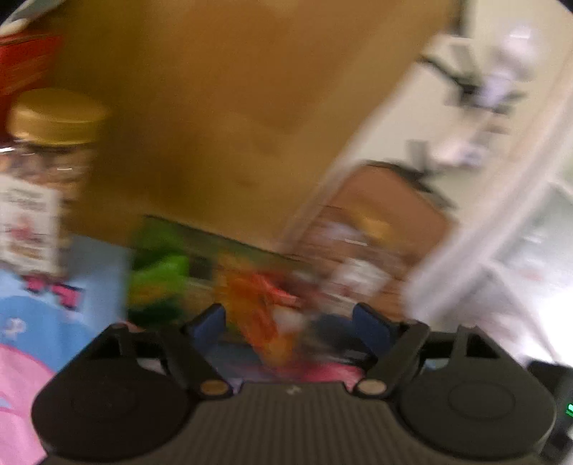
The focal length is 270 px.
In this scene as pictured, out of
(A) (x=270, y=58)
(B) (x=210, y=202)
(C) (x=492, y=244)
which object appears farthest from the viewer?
(C) (x=492, y=244)

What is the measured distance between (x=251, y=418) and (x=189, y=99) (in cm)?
28.8

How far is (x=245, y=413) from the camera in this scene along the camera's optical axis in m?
0.05

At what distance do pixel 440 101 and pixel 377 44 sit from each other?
0.14m

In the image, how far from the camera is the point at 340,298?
0.35 metres

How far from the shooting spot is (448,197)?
0.46 m

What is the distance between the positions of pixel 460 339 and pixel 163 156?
0.32m

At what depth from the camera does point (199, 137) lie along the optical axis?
27.1 centimetres

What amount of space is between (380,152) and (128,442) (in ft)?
1.29

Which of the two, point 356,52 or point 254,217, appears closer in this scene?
point 356,52

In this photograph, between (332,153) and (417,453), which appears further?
(332,153)

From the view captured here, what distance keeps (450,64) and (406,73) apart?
0.09 m

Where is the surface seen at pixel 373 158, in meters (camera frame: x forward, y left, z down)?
(0.355, -0.116, -0.125)

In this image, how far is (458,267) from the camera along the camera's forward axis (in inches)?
21.30

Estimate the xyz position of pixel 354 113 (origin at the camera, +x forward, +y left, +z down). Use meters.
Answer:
(0.300, -0.077, -0.166)

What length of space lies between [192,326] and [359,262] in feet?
0.84

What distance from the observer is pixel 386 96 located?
291mm

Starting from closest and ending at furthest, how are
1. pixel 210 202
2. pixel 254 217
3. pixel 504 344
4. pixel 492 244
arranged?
pixel 210 202 < pixel 254 217 < pixel 504 344 < pixel 492 244

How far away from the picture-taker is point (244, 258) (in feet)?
0.89

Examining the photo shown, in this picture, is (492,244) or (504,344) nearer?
(504,344)

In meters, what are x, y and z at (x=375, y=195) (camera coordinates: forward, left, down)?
(0.382, -0.124, -0.075)

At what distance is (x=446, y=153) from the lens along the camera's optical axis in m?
0.36

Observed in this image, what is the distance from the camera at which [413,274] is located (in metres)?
0.58
